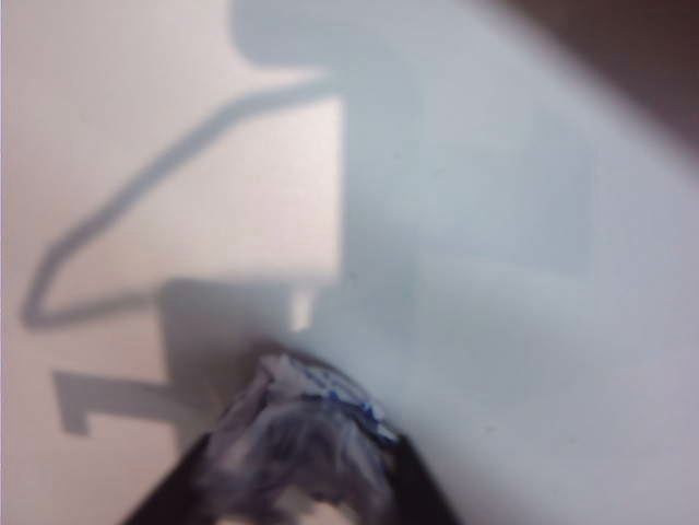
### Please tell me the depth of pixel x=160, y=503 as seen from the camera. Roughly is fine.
8 cm

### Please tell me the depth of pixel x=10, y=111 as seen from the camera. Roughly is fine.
10 cm

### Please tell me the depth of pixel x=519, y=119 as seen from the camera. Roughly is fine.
8 cm

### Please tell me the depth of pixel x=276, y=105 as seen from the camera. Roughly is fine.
9 cm

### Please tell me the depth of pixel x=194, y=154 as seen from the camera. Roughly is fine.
10 cm

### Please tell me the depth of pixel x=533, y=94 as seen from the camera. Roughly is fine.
8 cm

